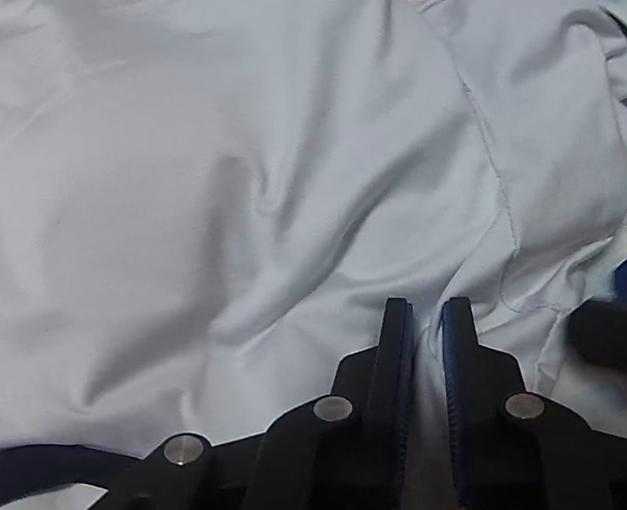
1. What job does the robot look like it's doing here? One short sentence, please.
It seems to be handling a piece of clothing or cloth, perhaps to grasp or fold it.
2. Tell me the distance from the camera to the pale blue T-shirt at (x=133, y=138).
~14.0 cm
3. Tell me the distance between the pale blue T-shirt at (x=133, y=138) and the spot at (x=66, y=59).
~5.6 cm
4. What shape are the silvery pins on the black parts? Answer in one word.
Round
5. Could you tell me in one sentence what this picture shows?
A black two-fingered gripper reaches over a wrinkled, pale fabric item with visible seams, which fills most of the view.
